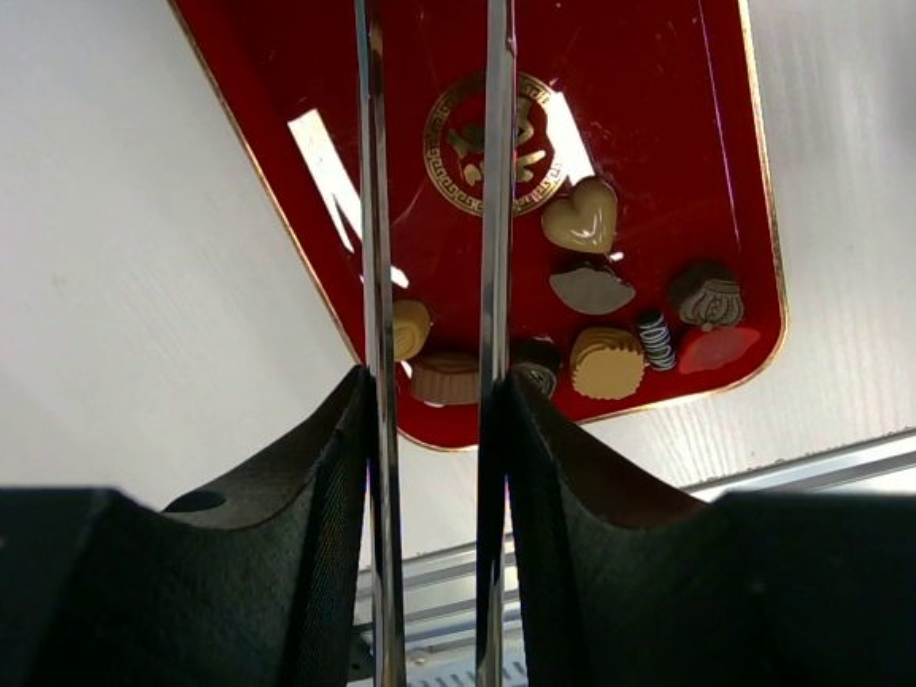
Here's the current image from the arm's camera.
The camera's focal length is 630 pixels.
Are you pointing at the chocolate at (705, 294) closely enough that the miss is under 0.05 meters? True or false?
false
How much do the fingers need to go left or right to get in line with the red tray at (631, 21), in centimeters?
6.4 centimeters to the right
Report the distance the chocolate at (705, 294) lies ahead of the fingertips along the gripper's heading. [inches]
~2.9 inches
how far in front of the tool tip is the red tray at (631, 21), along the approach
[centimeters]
~12.3 centimeters
